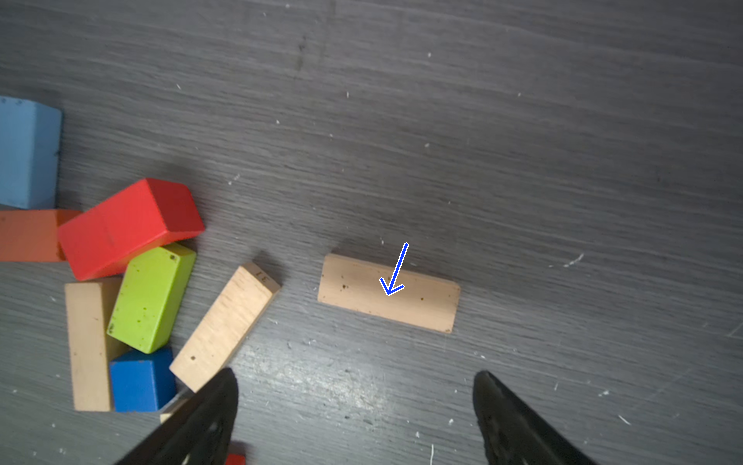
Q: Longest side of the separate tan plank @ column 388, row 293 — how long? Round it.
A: 3 inches
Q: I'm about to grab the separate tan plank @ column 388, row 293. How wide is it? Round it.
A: 1 inch
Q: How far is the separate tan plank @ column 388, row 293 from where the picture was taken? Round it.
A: 5 inches
